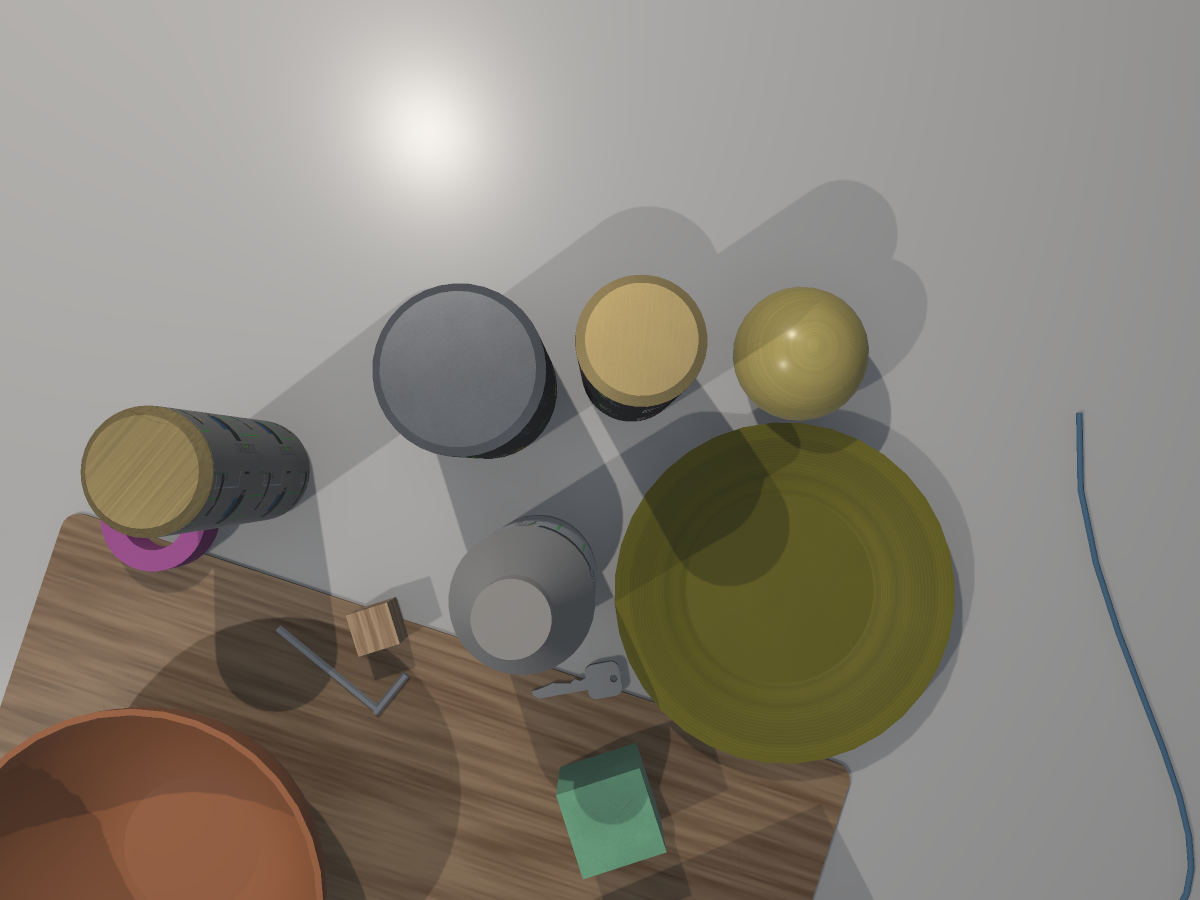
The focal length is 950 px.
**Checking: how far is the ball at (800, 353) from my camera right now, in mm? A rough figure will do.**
443 mm

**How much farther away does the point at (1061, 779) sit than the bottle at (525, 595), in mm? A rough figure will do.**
154 mm

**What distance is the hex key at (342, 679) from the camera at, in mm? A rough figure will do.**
501 mm

